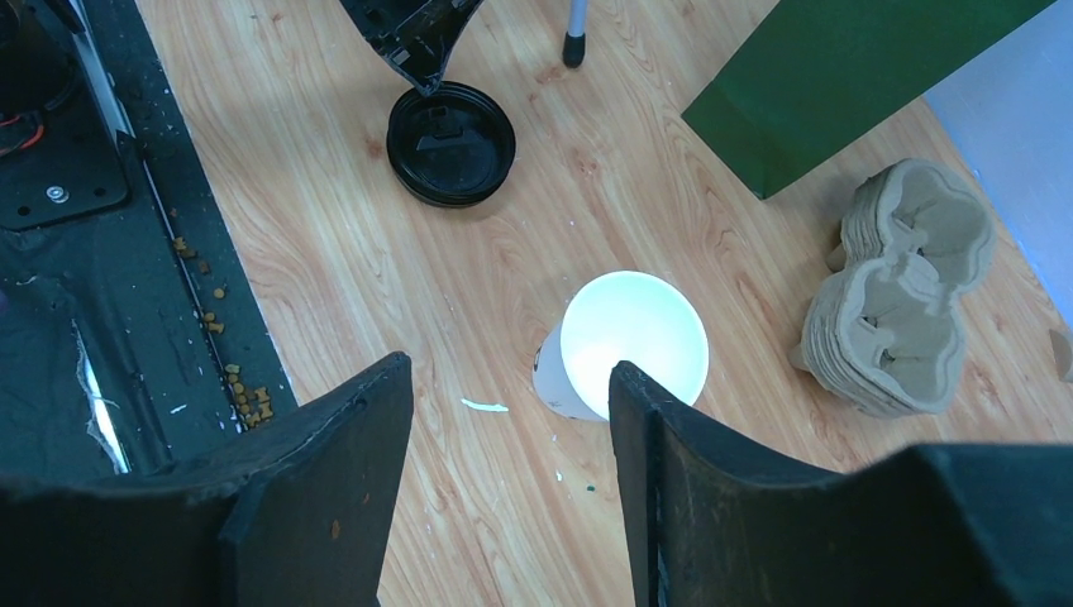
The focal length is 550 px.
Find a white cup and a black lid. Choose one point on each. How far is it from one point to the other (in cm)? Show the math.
White cup: pixel (632, 321), depth ≈ 30.4 cm
Black lid: pixel (448, 127), depth ≈ 40.8 cm
Difference across the image ≈ 18.5 cm
Depth difference = 40.8 - 30.4 = 10.4 cm
Distance = √(difference across the image² + depth difference²) = √(18.5² + 10.4²) = 21.2 cm
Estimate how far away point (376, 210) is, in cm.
39.8
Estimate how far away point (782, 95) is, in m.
0.413
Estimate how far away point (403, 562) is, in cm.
34.0
